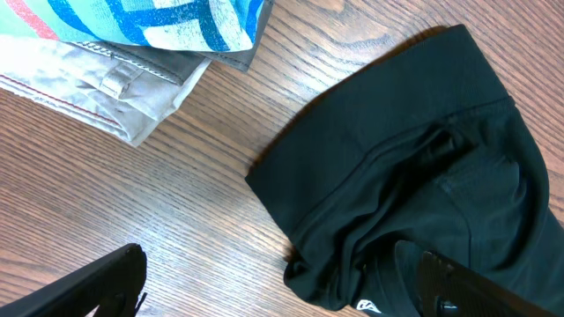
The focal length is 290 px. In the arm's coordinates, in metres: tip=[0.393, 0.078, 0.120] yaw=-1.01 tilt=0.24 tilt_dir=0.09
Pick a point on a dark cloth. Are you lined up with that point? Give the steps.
Dark cloth: pixel (402, 174)
Spot straight below the gripper: (264, 167)
Offset right in the picture ≈ 0.103 m
Offset up in the picture ≈ -0.006 m
Picture right, in the arm's axes = (cos(yaw), sin(yaw)) = (cos(-1.01), sin(-1.01)) = (0.532, -0.847)
Picture up, in the arm's axes = (-sin(yaw), cos(yaw)) = (0.847, 0.532)
Move = offset right · picture right + offset up · picture up = 0.103 · (0.532, -0.847) + (-0.006) · (0.847, 0.532) = (0.050, -0.090) m
Target = tip + move = (0.393, 0.078) + (0.050, -0.090) = (0.443, -0.012) m
Distance to move = √(0.050² + (-0.090)²) = 0.103 m
Lined up (within 0.02 m)? 0.103 ≥ 0.02, so no
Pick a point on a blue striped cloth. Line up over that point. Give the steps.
Blue striped cloth: pixel (210, 25)
Spot straight below the gripper: (264, 167)
Offset right in the picture ≈ -0.025 m
Offset up in the picture ≈ 0.081 m
Picture right, in the arm's axes = (cos(yaw), sin(yaw)) = (cos(-1.01), sin(-1.01)) = (0.532, -0.847)
Picture up, in the arm's axes = (-sin(yaw), cos(yaw)) = (0.847, 0.532)
Move = offset right · picture right + offset up · picture up = -0.025 · (0.532, -0.847) + 0.081 · (0.847, 0.532) = (0.055, 0.064) m
Target = tip + move = (0.393, 0.078) + (0.055, 0.064) = (0.448, 0.142) m
Distance to move = √(0.055² + 0.064²) = 0.084 m
Already lined up (within 0.02 m)? 0.084 ≥ 0.02, so no
